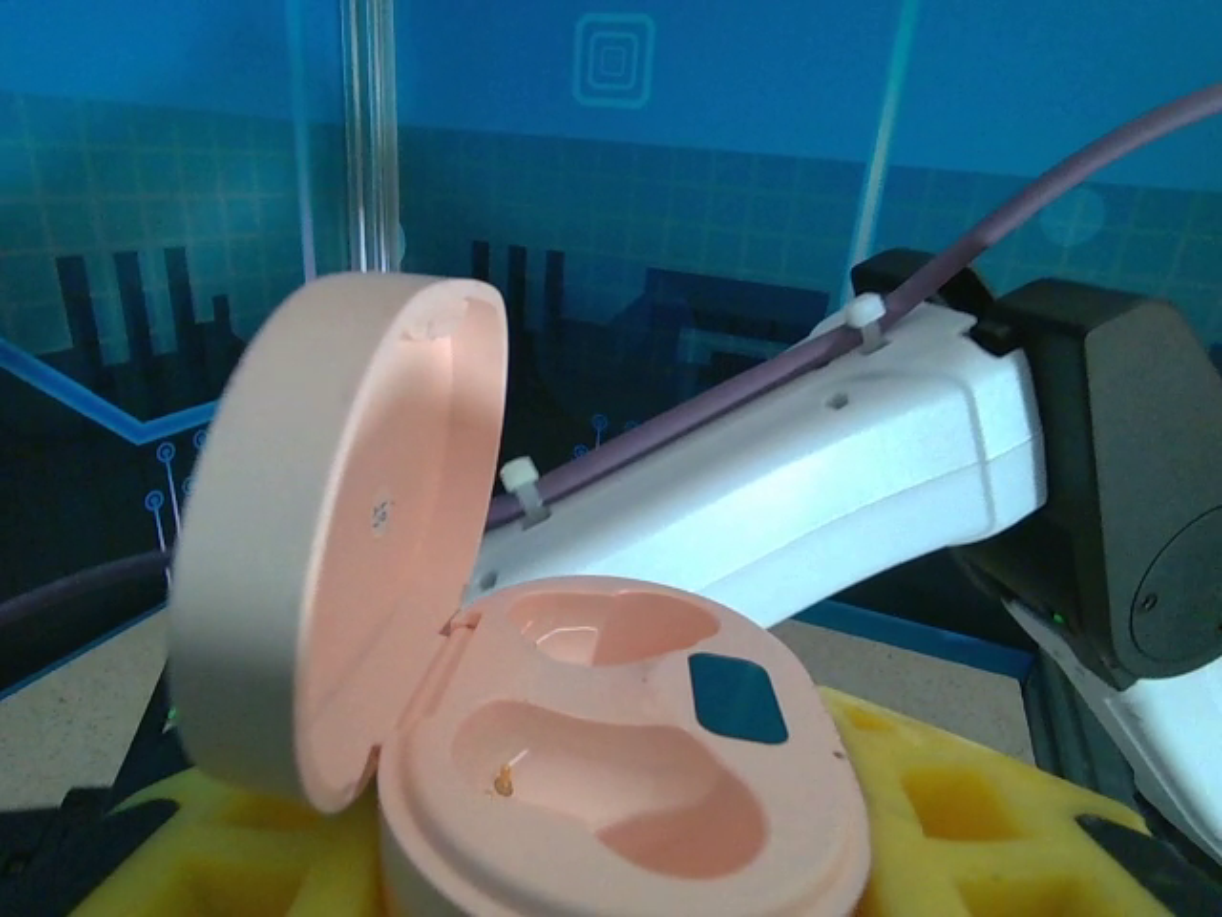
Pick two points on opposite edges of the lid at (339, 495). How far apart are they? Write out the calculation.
Actual span ≈ 3.9 cm
Opposite edges: (271, 791), (390, 275)
Span in the image = √((390 - 271)² + (791 - 275)²) = 530 px
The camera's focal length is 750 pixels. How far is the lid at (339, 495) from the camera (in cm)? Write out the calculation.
Depth = focal length · actual span / span in the image = 750 · 3.9 / 530 = 5.5 cm
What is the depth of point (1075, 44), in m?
0.540
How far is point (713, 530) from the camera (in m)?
0.172
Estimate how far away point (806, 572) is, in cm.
18.4
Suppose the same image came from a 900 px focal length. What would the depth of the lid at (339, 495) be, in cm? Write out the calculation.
Depth = focal length · actual span / span in the image = 900 · 3.9 / 530 = 6.6 cm
